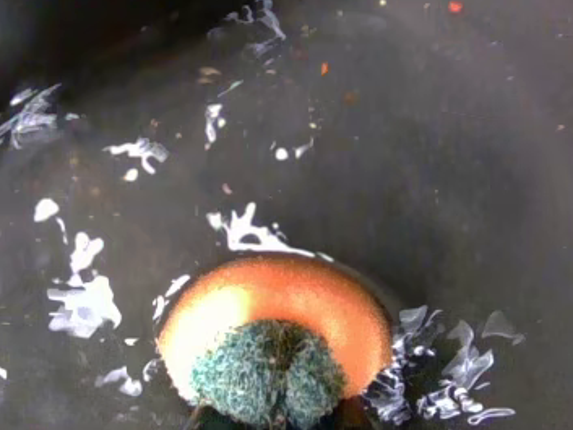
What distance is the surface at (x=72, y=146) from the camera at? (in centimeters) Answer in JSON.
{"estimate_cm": 10.3}
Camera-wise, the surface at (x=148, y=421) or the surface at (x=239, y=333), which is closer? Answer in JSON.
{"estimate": "surface at (x=239, y=333)"}
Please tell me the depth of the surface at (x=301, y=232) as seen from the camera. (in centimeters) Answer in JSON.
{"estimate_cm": 10.5}
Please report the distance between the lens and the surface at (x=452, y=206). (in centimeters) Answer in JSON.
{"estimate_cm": 10.3}
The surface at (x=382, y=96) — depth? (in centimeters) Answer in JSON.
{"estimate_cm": 10.1}
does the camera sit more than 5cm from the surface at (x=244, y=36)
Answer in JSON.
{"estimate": true}
